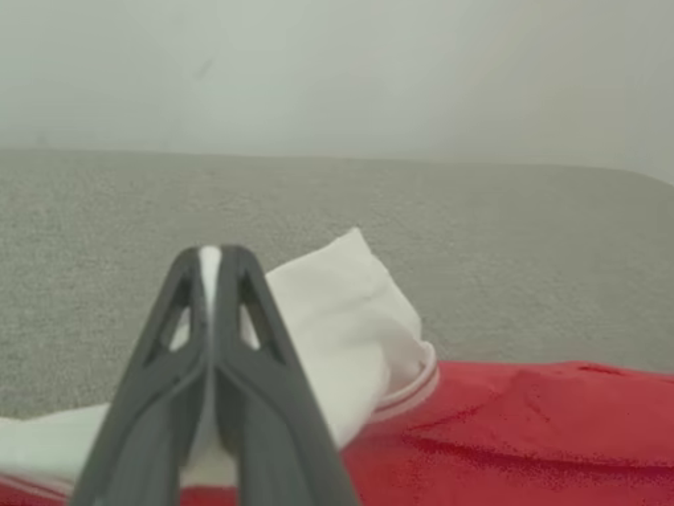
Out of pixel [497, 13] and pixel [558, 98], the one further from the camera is pixel [558, 98].
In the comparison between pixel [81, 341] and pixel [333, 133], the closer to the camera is pixel [81, 341].
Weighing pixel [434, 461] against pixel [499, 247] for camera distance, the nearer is pixel [434, 461].
